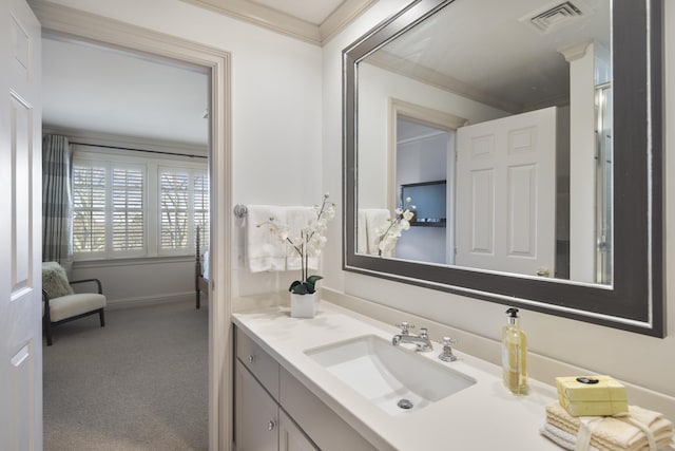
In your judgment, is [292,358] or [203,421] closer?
[292,358]

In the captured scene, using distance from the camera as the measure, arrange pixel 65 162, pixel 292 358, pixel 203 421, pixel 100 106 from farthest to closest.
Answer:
pixel 65 162 → pixel 100 106 → pixel 203 421 → pixel 292 358

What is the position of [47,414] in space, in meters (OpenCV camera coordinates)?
(-1.91, 1.24, 2.25)

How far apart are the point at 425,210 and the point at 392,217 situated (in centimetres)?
19

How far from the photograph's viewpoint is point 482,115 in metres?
1.22

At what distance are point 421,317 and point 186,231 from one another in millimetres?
4805

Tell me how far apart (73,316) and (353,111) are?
151 inches

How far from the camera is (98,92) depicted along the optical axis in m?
3.22

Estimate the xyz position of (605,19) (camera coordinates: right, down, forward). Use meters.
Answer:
(0.70, -0.54, 0.89)

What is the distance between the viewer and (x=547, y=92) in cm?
103

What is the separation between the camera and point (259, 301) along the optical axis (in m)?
1.84

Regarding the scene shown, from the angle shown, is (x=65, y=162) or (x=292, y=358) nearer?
(x=292, y=358)

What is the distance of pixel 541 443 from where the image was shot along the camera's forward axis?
73 centimetres

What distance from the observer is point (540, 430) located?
761 millimetres

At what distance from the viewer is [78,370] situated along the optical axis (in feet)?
9.62

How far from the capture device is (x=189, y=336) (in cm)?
377

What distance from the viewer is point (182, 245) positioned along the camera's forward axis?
5.33 m

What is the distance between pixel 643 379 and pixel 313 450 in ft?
2.92

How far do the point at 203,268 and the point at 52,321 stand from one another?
1.76m

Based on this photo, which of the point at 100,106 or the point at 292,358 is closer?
the point at 292,358

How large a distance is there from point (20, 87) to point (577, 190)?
6.21ft

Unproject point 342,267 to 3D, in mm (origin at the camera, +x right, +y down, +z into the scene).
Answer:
(26, 228, 1843)

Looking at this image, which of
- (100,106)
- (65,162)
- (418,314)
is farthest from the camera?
(65,162)
